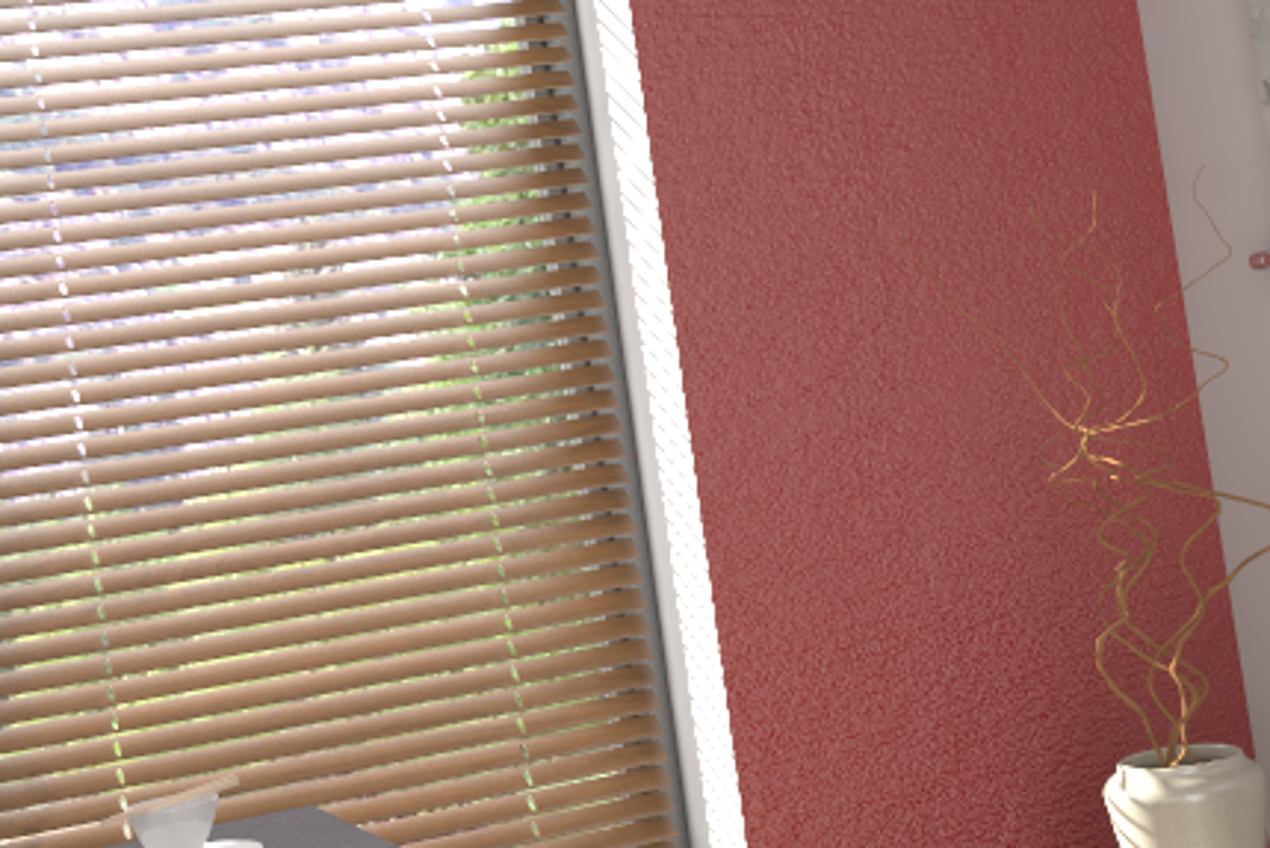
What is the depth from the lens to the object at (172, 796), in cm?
281.7
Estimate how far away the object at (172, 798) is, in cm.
279.3
